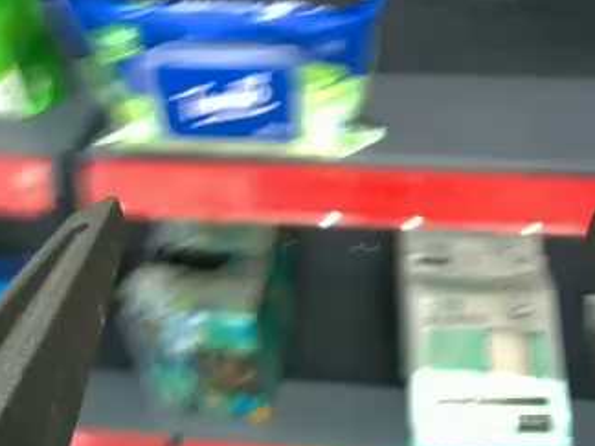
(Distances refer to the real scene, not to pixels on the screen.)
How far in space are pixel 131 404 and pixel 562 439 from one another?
54.4 centimetres

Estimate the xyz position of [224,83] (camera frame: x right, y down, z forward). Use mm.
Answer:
(-49, -94, 412)

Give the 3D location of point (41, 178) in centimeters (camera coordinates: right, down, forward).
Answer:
(-20.0, -3.4, 47.9)

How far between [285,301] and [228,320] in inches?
5.91

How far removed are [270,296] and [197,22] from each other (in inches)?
14.66

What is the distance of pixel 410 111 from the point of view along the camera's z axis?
1.588 ft

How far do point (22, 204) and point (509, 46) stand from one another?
1.482 ft

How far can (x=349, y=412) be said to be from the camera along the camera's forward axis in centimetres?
77.5

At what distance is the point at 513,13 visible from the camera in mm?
630

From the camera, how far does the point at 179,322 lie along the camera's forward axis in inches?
26.19

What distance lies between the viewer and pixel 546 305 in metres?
0.739

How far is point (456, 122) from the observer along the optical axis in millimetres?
468

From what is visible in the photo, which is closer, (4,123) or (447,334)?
(4,123)

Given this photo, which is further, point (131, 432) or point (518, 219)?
point (131, 432)

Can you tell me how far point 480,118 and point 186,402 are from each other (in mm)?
534

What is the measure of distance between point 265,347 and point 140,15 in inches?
16.82

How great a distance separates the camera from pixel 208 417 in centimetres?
78.8

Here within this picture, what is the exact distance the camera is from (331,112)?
415 millimetres

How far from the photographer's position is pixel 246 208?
1.519ft

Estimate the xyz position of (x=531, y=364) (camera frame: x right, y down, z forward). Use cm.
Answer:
(28.0, 16.9, 70.8)

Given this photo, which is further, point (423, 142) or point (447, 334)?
point (447, 334)
